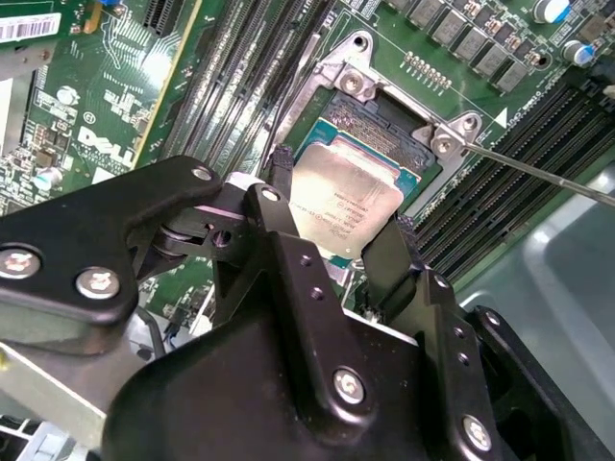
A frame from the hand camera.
Where along the depth axis is the surface at 347,123, counting from the camera?
[A] 6.2 inches [B] 2.6 inches [C] 9.6 inches [D] 4.0 inches
Answer: A
Of the surface at 65,274 and the surface at 541,56, which sits deeper in the scene?
[A] the surface at 541,56 [B] the surface at 65,274
Answer: A
Does the camera see the surface at 400,253 at a greater distance than the surface at 451,204?
[A] No [B] Yes
Answer: A
Please tell me the depth of the surface at 542,28 as seen from the camera.
[A] 5.3 inches [B] 2.7 inches
Answer: A
